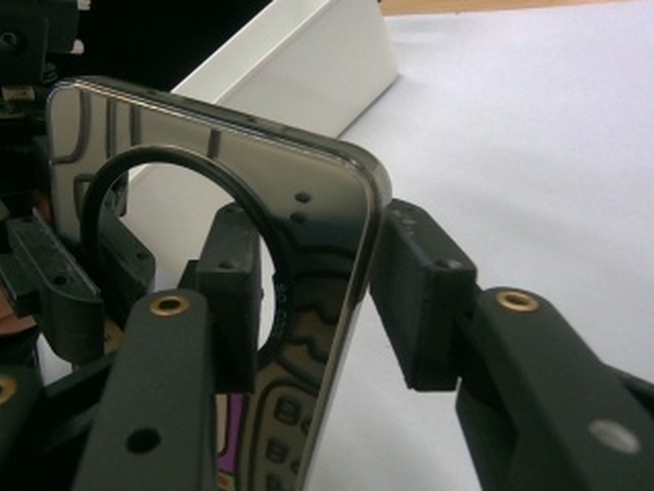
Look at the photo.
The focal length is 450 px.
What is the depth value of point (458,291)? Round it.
About 3 inches.
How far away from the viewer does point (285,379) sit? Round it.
About 4 inches.
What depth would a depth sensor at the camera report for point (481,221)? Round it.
About 10 inches.
